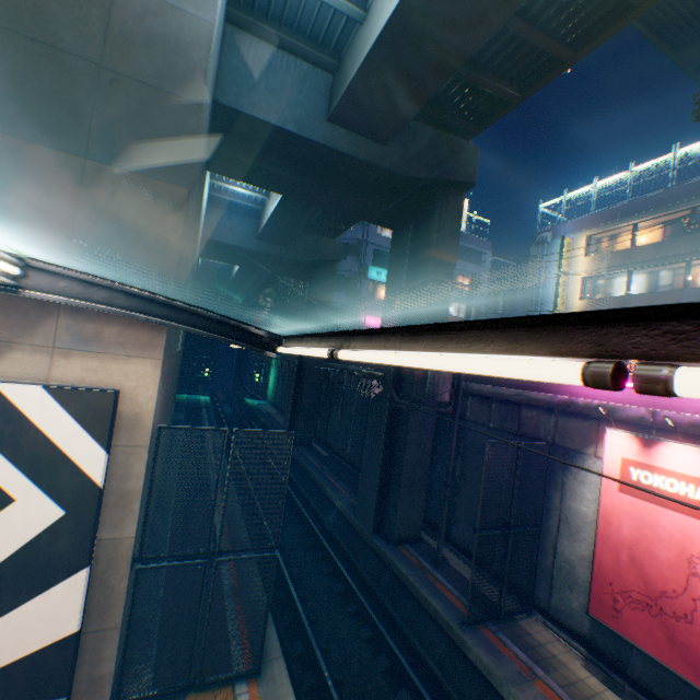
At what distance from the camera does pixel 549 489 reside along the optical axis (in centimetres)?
1018

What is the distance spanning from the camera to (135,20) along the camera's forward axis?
5.76 m

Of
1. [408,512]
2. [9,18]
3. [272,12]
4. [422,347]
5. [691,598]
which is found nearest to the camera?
[422,347]

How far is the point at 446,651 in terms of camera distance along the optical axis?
9.13 m

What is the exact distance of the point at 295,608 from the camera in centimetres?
1047

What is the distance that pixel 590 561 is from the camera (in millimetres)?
8961

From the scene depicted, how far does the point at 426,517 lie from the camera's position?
1486 cm

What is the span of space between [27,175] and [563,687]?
14.0 meters

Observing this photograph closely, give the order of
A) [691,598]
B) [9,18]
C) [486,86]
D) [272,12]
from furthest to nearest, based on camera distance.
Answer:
[486,86] > [272,12] > [691,598] > [9,18]

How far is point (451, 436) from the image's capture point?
39.6ft

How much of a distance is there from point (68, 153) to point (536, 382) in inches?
500

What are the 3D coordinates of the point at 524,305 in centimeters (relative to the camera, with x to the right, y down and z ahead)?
(1396, -355, 2802)

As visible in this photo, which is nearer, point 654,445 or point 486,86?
point 654,445

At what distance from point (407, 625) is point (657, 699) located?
5.71m

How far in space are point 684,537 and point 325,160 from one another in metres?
13.4

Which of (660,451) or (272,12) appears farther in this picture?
(272,12)

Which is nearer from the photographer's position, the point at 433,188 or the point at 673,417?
the point at 673,417

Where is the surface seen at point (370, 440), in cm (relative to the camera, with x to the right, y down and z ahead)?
(84, 376, 1460)

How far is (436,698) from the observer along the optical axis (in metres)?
8.34

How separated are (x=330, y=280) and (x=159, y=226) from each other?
67.7ft

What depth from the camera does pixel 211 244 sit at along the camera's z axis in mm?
23359

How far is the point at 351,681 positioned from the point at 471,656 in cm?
298

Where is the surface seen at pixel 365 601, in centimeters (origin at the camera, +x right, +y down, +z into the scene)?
(49, 783, 1092)
